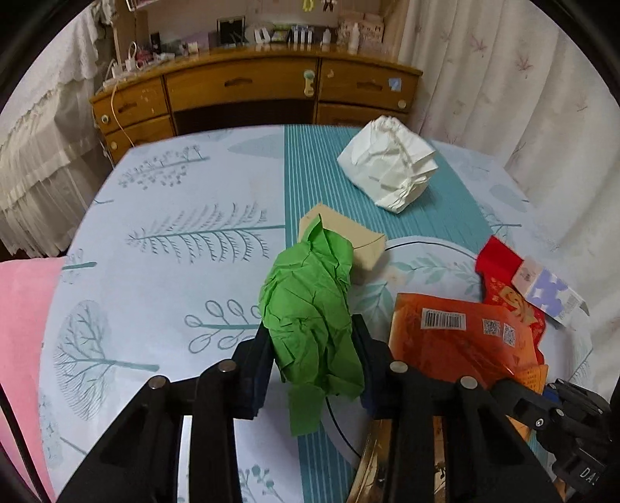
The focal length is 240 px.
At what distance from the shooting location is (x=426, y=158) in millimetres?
162

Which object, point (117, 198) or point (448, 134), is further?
point (448, 134)

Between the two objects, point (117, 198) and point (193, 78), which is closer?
point (117, 198)

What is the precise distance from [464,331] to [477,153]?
14.45 inches

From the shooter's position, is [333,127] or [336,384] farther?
[333,127]

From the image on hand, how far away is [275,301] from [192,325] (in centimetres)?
7.1

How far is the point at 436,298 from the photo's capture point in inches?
5.78

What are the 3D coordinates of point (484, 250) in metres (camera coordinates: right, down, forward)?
(0.161, -0.010, 0.176)

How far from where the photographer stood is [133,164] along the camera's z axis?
0.233 metres

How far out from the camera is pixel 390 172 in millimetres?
182

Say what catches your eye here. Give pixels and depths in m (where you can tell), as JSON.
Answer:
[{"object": "wooden dresser", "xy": [252, 89], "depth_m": 0.562}, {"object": "pink cushion", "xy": [19, 329]}, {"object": "beige box", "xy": [349, 236]}, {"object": "crumpled green paper", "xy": [306, 302], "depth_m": 0.100}, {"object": "tree-printed tablecloth", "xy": [174, 271], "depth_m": 0.156}, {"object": "crumpled white paper", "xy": [391, 166], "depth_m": 0.178}]

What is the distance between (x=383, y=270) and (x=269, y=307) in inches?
3.83

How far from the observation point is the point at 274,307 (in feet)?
0.335

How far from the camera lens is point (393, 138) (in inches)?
6.62

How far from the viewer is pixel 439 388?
0.065 meters

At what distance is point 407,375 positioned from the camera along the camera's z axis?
6.9 centimetres

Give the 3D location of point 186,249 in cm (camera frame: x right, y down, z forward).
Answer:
(-9.2, -0.9, 16.7)

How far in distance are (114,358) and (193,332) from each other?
2.64 inches
